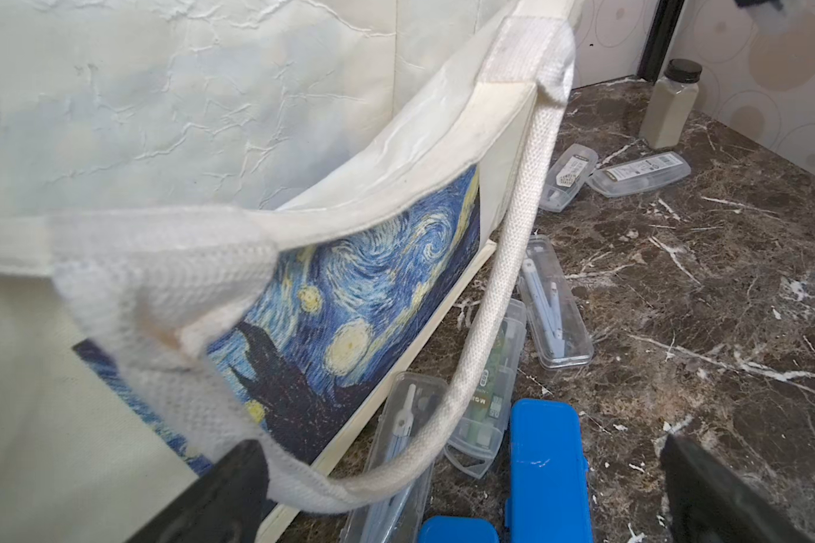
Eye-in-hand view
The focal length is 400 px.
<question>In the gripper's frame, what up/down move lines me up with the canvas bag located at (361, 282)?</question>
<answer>2.9 cm down</answer>
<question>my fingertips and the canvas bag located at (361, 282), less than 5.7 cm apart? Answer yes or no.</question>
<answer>no</answer>
